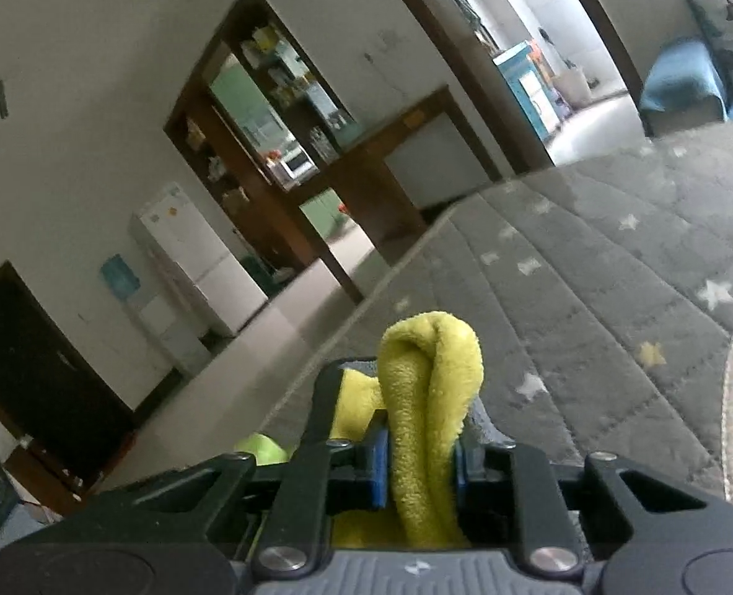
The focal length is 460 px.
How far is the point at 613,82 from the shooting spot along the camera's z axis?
3.052 m

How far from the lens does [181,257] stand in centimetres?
353.6

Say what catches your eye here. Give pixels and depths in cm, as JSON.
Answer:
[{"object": "yellow-green fleecy cloth", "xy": [430, 399], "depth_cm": 11.3}, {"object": "grey star-quilted tabletop", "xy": [591, 267], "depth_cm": 30.5}]

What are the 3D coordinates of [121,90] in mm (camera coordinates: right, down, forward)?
(-2179, -1794, 3323)

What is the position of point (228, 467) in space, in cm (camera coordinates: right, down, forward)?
(-2.8, 3.3, 8.4)

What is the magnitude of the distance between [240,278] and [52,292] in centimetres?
173.2

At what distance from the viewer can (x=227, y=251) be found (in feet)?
12.361

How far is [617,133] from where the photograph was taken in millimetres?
2213

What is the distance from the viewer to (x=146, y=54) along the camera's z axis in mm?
3039

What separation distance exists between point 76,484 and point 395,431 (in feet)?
14.611

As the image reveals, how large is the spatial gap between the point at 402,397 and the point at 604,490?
0.057 m

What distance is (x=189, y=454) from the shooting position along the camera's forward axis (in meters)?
2.539

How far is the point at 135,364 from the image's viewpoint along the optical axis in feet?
12.192

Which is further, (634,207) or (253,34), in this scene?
(253,34)

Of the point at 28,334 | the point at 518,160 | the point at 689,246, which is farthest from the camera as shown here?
the point at 28,334

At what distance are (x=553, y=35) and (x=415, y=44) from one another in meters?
2.158

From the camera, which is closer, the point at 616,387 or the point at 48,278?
the point at 616,387

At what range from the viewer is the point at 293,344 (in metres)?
2.875
